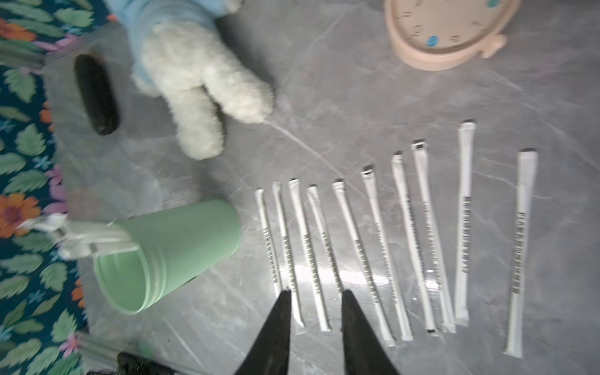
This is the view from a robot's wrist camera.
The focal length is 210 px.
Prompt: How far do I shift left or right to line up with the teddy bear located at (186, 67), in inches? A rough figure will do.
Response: left: 7

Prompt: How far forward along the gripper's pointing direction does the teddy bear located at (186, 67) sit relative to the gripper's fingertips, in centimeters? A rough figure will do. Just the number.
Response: 26

